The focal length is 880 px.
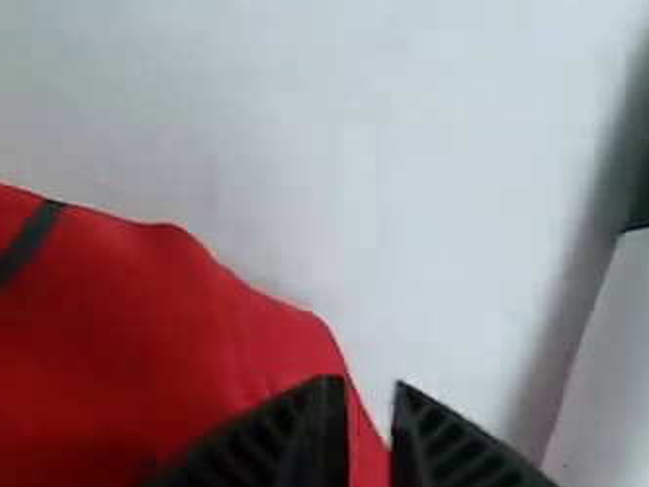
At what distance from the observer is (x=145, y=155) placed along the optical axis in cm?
17.2

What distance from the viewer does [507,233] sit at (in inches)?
6.81

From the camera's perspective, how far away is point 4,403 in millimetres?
143

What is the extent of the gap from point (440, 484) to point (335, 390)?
3.0 cm

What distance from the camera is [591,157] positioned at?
17.4 cm

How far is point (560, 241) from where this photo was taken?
173 millimetres

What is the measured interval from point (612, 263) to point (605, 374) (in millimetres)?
23

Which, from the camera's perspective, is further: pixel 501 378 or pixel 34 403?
pixel 501 378

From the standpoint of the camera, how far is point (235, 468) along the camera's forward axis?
110 millimetres

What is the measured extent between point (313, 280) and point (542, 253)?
0.150 ft

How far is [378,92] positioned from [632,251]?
0.058m

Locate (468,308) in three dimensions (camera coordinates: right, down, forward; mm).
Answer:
(28, 13, 172)

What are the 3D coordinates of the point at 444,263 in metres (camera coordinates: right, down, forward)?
(0.024, 0.004, 0.172)

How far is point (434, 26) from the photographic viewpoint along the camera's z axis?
0.175 m

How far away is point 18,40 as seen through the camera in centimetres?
17.3

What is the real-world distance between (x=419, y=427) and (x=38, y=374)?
63mm

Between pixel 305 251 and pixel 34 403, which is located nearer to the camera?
pixel 34 403

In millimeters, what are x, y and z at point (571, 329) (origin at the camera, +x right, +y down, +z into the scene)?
(49, 17, 172)

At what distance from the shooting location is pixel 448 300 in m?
0.172

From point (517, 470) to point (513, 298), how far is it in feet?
0.225
